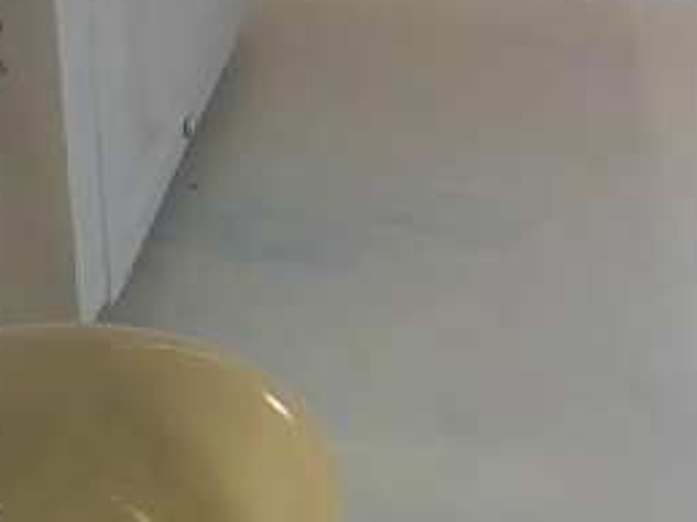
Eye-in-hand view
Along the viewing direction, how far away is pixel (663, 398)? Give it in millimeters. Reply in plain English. Relative to the camera, pixel (663, 398) sits at a depth of 421 mm.
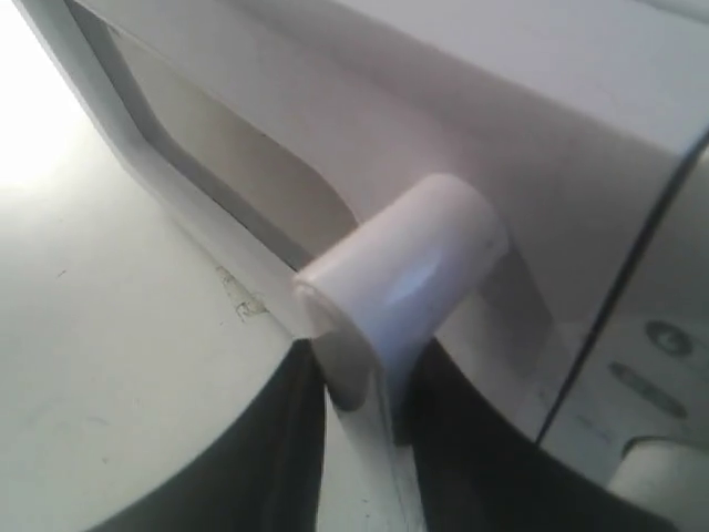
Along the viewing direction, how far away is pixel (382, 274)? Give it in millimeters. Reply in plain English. Relative to the camera, pixel (382, 274) sits at a depth of 91 mm.
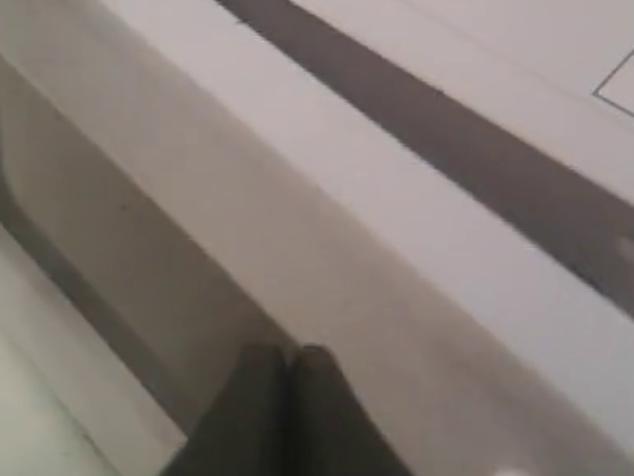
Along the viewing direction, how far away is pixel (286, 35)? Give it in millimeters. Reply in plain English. Relative to the camera, pixel (286, 35) sits at a depth of 217 mm.
